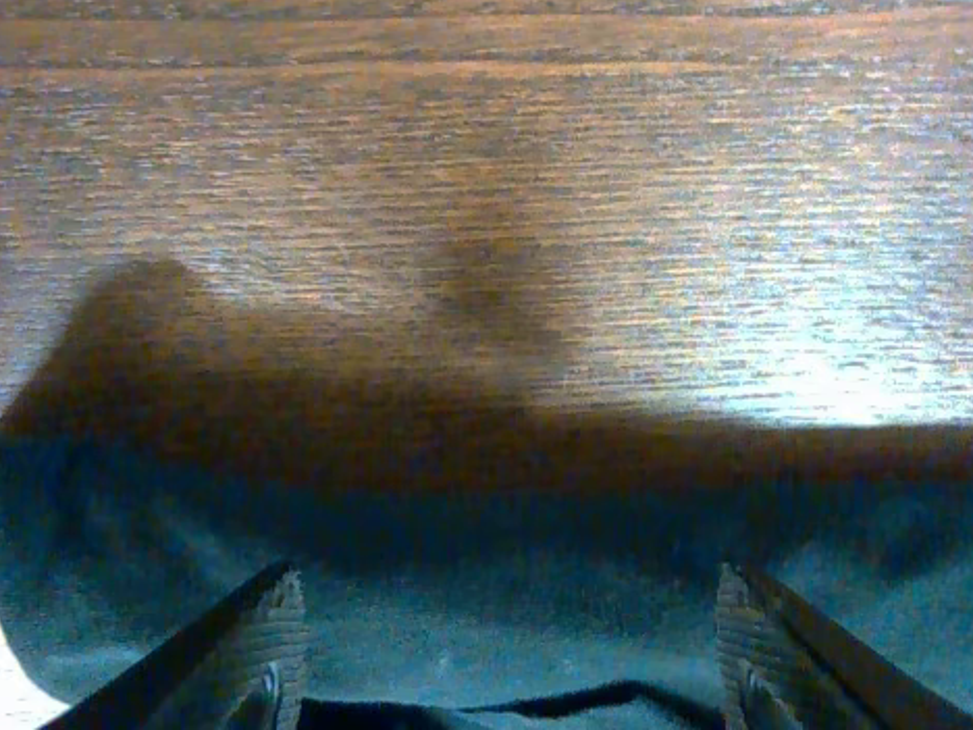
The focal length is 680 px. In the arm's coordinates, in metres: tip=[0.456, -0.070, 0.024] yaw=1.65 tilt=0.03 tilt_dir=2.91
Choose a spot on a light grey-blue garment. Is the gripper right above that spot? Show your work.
Light grey-blue garment: at (497, 597)
Going straight down, the gripper lands at: (509, 509)
Offset right in the image ~ -0.002 m
Offset up in the image ~ -0.010 m
Image right, in the arm's axes = (cos(yaw), sin(yaw)) = (cos(1.65), sin(1.65)) = (-0.079, 0.997)
Image up, in the arm's axes = (-sin(yaw), cos(yaw)) = (-0.997, -0.079)
Move = offset right * image right + offset up * image up = -0.002 * (-0.079, 0.997) + (-0.010) * (-0.997, -0.079) = (0.010, -0.001) m
Goal = tip + move = (0.456, -0.070) + (0.010, -0.001) = (0.466, -0.071) m
Length of the move = sqrt(0.010**2 + (-0.001)**2) = 0.010 m
Lined up (within 0.02 m)? 0.010 < 0.02, so yes
